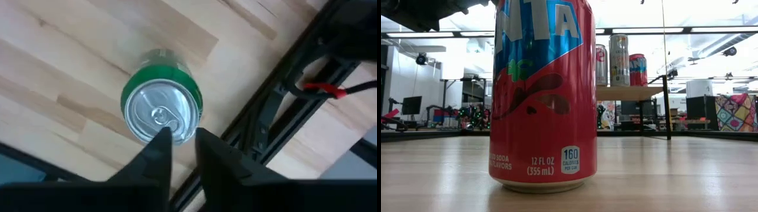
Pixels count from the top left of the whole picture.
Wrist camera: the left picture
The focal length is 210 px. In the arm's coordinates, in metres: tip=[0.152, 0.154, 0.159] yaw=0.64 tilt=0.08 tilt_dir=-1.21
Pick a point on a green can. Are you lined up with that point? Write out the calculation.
Green can: at (161, 113)
Spot straight below the gripper: (184, 101)
Offset right in the picture ≈ -0.017 m
Offset up in the picture ≈ -0.009 m
Picture right, in the arm's axes = (cos(yaw), sin(yaw)) = (cos(0.64), sin(0.64)) = (0.802, 0.597)
Picture up, in the arm's axes = (-sin(yaw), cos(yaw)) = (-0.597, 0.802)
Move = offset right * picture right + offset up * picture up = -0.017 * (0.802, 0.597) + (-0.009) * (-0.597, 0.802) = (-0.008, -0.017) m
Goal = tip + move = (0.152, 0.154) + (-0.008, -0.017) = (0.144, 0.137) m
Length of the move = sqrt((-0.008)^2 + (-0.017)^2) = 0.019 m
Lined up (within 0.02 m)? 0.019 < 0.02, so yes
